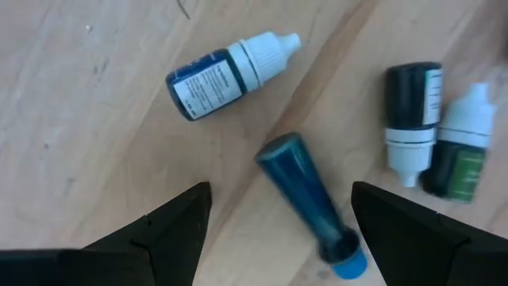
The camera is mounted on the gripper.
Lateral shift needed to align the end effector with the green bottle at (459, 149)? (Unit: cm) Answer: 6.9 centimetres right, more or less.
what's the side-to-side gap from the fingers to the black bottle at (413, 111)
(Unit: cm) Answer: 4.8 centimetres right to line up with the black bottle at (413, 111).
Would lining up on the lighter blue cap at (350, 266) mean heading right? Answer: Yep.
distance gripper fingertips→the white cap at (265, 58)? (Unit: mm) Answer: The gap is 54 millimetres.
